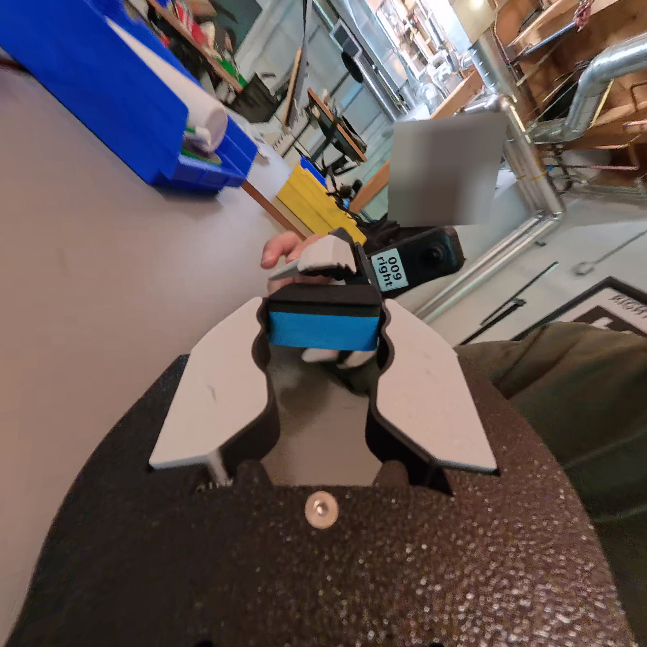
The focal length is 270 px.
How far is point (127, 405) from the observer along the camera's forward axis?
0.157 m

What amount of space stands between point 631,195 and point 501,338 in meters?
2.008

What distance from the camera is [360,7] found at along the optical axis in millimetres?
4231

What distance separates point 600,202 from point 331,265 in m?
4.609

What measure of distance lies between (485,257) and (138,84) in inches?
169.25

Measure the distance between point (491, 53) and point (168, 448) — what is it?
4.198m

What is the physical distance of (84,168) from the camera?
26.3 cm

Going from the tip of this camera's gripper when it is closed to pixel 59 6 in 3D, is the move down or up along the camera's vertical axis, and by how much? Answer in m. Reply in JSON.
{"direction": "up", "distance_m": 0.294}

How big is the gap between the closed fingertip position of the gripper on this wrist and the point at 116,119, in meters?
0.350

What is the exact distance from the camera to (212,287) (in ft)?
0.953

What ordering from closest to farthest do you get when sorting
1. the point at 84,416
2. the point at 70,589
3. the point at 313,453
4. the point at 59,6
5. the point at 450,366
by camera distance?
1. the point at 70,589
2. the point at 450,366
3. the point at 84,416
4. the point at 313,453
5. the point at 59,6

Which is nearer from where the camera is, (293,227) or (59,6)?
(59,6)

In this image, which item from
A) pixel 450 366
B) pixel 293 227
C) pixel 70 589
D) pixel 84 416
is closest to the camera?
pixel 70 589

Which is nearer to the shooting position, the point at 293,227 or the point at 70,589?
the point at 70,589

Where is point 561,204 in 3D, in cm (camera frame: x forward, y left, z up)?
(322.2, -283.0, 141.0)

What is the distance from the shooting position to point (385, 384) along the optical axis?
79mm

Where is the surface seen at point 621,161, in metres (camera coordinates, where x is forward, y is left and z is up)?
(2.775, -3.050, 1.652)

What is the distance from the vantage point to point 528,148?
290.7 centimetres

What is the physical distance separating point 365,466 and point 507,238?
14.248ft

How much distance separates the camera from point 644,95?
7.634 feet

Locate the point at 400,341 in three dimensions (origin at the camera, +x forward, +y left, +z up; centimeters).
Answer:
(9.6, -2.7, -0.7)

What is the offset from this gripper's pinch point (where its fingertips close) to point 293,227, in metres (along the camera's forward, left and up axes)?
(0.542, 0.075, 0.232)

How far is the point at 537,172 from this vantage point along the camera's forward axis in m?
3.032

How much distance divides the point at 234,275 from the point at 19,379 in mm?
230

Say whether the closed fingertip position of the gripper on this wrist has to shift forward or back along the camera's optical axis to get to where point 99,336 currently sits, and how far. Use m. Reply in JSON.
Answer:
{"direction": "forward", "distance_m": 0.028}

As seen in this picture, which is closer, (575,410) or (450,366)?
(450,366)

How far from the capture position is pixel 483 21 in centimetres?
257.1
